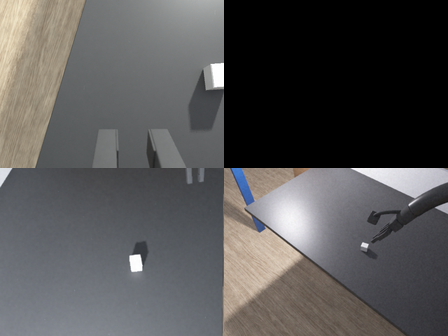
1. What distance is point (95, 77) from the camera at? No need to be exact. Answer in a sentence.
Its depth is about 38 cm.
2. what is distance of the block seen at (218, 76) to the camera
No need to be exact. Answer in a sentence.
The block seen at (218, 76) sits about 32 cm away.
3. Quick one: depth of point (166, 4)? No need to be exact. Tell me briefly.
About 38 cm from the camera.
4. In this image, is point (23, 30) over 300 cm away from the camera? Reply YES or NO.
NO.
5. Given 60 cm, is point (218, 30) nearer the camera than that? Reply YES or NO.
YES.
6. Which is closer to the camera if you compare point (78, 97) and point (17, 113)? Answer in a sentence.
Point (78, 97) is closer.
7. Camera distance of point (206, 24)? No need to be exact. Tell me briefly.
37 cm from the camera.
